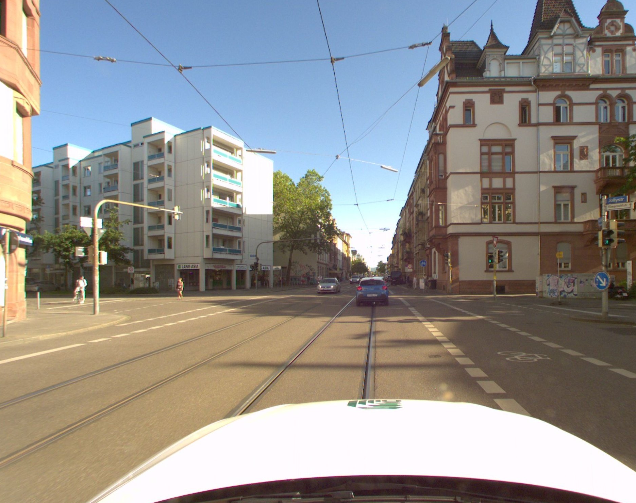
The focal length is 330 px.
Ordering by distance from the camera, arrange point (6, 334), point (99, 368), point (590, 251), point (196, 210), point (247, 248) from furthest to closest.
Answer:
point (247, 248) → point (196, 210) → point (590, 251) → point (6, 334) → point (99, 368)

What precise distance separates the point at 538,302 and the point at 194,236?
1393 inches

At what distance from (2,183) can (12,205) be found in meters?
0.70

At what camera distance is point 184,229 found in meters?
41.4

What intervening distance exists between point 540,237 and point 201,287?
3454 cm

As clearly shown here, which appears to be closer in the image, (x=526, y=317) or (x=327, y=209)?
(x=526, y=317)

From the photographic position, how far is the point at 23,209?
41.6 ft

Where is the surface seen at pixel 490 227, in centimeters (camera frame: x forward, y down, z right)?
(2473, -191, 1383)

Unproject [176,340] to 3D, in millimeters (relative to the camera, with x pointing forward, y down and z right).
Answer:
(8804, 2216, -3446)

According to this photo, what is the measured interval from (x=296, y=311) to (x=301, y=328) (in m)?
5.00

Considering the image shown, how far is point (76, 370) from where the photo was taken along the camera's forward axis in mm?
6129

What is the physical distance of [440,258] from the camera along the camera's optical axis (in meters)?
29.8

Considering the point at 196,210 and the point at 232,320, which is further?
the point at 196,210

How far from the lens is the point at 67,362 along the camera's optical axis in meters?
6.75

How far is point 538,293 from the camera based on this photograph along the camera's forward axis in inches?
806

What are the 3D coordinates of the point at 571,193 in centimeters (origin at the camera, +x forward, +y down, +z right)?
(2372, -459, 2019)

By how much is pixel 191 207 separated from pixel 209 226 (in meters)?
3.50

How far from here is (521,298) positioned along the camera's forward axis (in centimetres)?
1962

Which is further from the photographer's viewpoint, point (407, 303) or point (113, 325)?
point (407, 303)

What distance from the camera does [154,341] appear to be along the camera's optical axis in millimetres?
8661

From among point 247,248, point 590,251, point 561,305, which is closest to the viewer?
point 561,305

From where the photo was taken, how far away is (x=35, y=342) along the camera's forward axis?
942 centimetres

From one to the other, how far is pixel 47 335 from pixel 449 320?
1151cm
